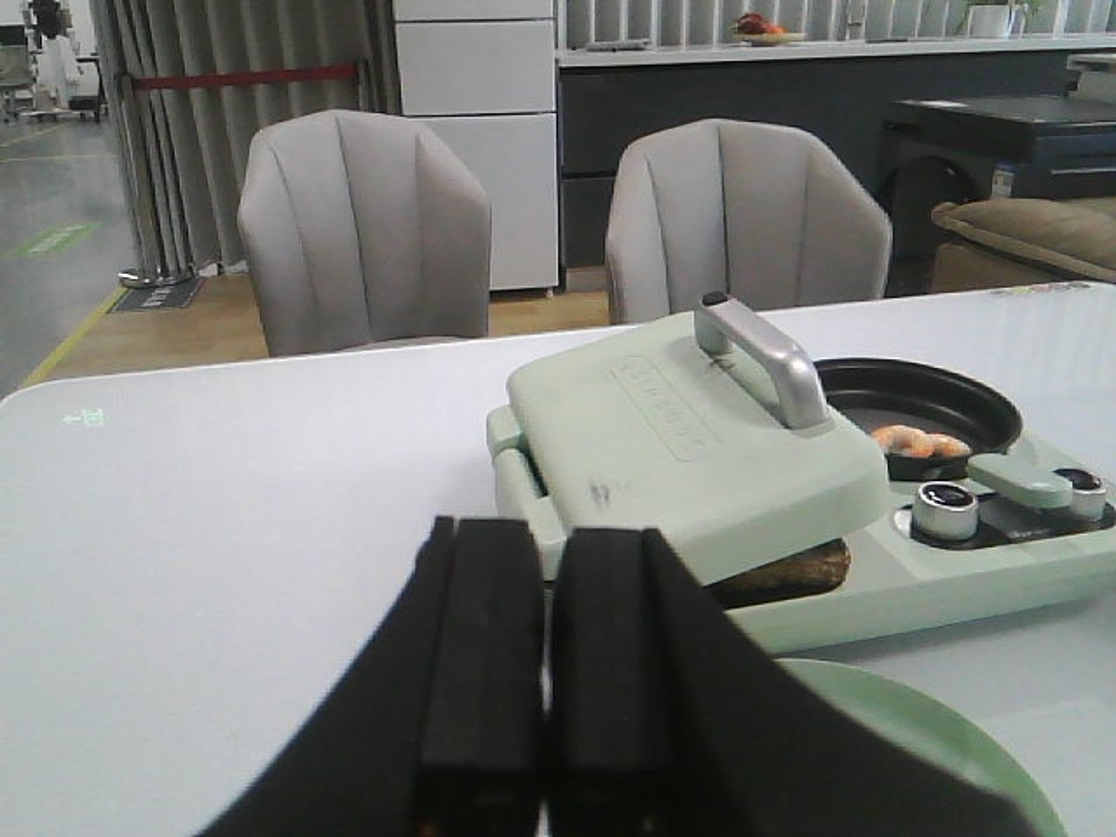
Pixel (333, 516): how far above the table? 0.0 cm
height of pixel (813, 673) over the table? 2.1 cm
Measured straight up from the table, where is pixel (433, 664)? 27.8 cm
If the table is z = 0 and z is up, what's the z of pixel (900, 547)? 6.0 cm
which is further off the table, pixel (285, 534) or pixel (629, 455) pixel (629, 455)
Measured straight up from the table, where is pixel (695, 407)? 12.1 cm
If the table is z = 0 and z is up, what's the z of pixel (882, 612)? 4.2 cm
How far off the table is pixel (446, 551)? 27.6 cm
